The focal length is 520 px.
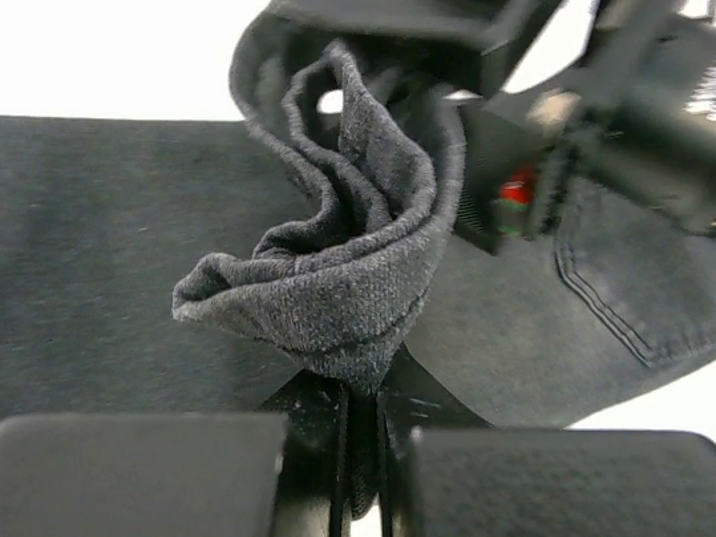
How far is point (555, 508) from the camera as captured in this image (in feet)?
0.101

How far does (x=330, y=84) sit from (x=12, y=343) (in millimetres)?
164

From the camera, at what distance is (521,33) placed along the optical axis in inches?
4.77

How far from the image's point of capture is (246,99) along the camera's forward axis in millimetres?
160

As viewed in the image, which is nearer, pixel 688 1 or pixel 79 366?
pixel 688 1

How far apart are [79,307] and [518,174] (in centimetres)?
18.2

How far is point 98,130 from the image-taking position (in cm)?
24.1

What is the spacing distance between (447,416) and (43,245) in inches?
8.12

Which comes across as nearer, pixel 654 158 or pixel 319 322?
pixel 319 322

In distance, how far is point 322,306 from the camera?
92mm

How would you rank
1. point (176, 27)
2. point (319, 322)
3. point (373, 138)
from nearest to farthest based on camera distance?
point (319, 322), point (373, 138), point (176, 27)

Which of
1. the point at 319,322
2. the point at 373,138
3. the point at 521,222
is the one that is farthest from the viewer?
the point at 521,222

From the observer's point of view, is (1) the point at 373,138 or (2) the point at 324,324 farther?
(1) the point at 373,138

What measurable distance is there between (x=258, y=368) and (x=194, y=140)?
11.5 cm

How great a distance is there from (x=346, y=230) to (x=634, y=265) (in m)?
0.235

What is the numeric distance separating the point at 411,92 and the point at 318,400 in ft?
0.289

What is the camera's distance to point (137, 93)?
26.7 cm

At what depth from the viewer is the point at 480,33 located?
0.389 feet

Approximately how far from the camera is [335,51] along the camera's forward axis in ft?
0.478

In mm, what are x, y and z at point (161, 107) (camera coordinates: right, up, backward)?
(-102, 84, -269)

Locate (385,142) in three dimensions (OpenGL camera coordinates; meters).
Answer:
(0.007, 0.029, -0.121)

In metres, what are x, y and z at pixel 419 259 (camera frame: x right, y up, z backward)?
(0.012, 0.002, -0.099)

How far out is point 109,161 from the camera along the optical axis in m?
0.239
